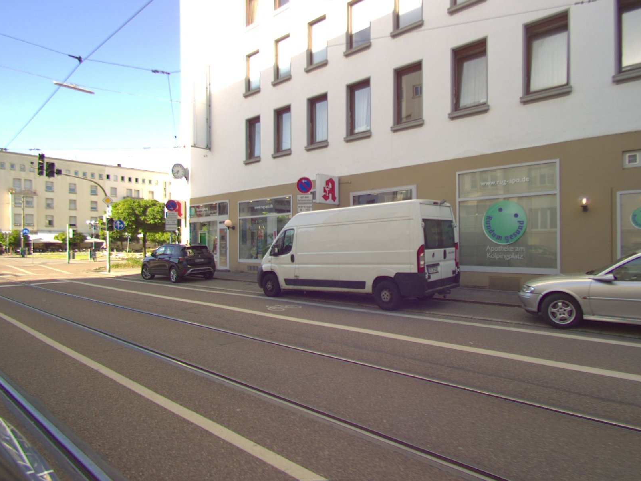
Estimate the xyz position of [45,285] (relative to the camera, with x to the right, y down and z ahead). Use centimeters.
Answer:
(-1086, 174, 1606)

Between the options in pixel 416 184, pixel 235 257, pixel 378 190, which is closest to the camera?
pixel 416 184

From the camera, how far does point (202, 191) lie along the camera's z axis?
2197 centimetres

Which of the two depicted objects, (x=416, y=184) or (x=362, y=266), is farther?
(x=416, y=184)

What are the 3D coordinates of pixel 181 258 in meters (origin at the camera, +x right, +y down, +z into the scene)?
(-5.65, 0.70, 16.41)

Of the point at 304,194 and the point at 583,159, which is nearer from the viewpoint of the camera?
the point at 583,159

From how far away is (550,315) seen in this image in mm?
6980

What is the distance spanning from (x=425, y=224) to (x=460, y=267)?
2090 mm

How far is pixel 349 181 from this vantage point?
49.2 feet

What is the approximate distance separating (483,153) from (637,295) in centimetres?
637

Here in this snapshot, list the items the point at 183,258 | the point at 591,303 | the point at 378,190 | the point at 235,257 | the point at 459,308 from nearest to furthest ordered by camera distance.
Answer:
the point at 591,303 → the point at 459,308 → the point at 378,190 → the point at 183,258 → the point at 235,257

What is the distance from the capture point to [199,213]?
2357cm

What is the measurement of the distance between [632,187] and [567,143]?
71.4 inches

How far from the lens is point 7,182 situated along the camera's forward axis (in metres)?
75.0

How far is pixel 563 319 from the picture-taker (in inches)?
289

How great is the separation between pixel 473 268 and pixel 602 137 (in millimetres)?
4579

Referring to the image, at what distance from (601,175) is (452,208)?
3727mm

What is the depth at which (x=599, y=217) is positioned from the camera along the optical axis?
9.69 metres

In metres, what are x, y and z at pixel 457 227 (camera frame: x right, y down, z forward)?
(3.46, -0.33, 9.97)

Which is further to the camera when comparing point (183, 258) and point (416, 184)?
point (183, 258)

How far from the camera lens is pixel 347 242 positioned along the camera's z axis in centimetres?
988

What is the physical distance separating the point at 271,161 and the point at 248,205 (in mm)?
3144

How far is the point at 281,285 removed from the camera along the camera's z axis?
11476 mm
